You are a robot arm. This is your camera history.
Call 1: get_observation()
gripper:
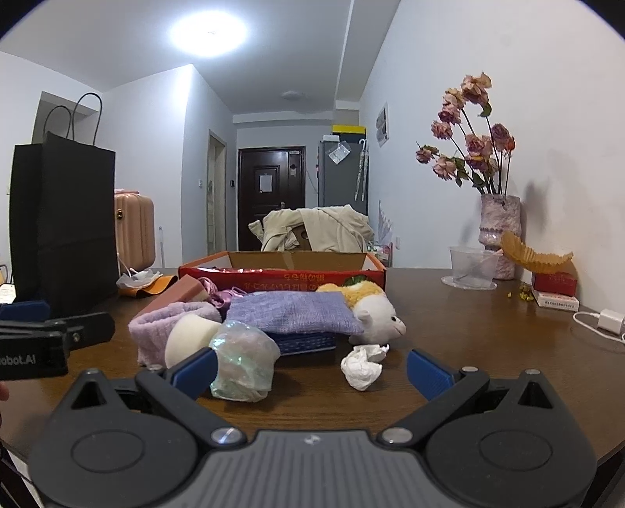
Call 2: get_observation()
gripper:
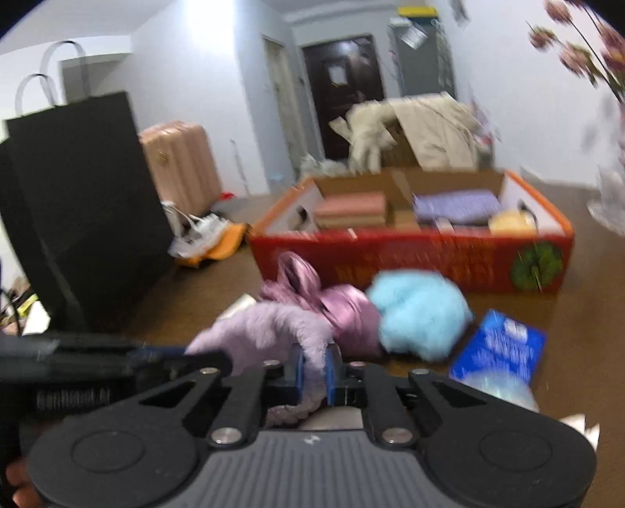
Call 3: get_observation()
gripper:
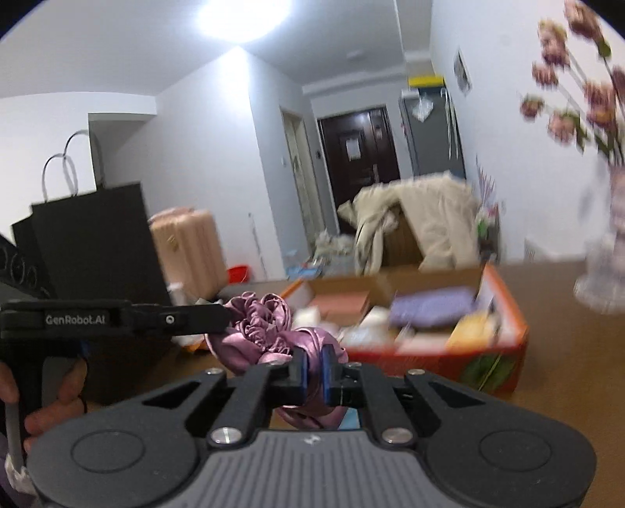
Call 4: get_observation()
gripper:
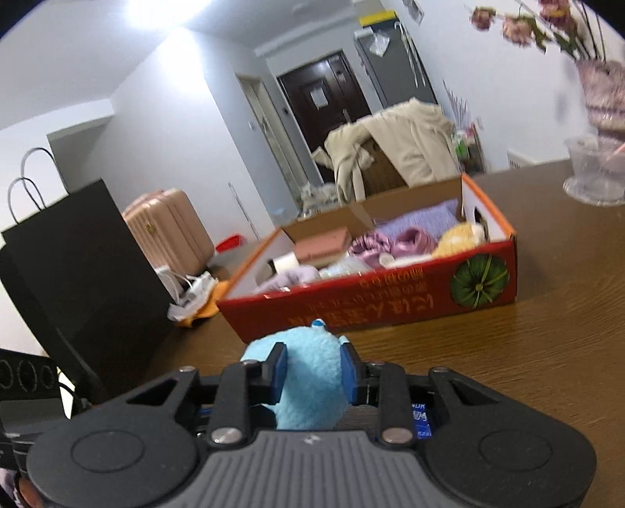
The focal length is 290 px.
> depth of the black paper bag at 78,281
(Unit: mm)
Maybe 339 mm.
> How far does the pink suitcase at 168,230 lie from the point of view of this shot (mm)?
Its depth is about 606 mm.
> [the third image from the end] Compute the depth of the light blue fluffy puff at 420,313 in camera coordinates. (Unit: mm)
I'd say 197 mm.
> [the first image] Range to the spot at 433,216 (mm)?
About 1379 mm.
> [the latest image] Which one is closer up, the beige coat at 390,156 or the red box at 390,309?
Pretty sure it's the red box.
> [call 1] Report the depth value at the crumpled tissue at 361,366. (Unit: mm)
Somewhere near 244 mm.
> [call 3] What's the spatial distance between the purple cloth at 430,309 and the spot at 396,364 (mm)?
It's about 161 mm.
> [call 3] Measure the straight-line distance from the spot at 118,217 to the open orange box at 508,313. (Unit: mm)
About 587 mm apart.
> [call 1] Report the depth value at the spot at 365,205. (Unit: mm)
Looks like 3162 mm.
